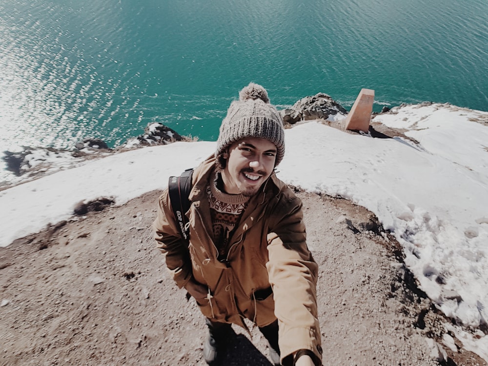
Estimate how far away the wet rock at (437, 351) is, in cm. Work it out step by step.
Edge pixels: (426, 337), (446, 361)
Real size ~ 41.2 cm
Apparent size = sqrt((446 - 426)**2 + (361 - 337)**2) = 31 px
Focal length ~ 260 px
Distance from the camera = focal length * real size / apparent size = 260 * 41.2 / 31 = 345.5 cm
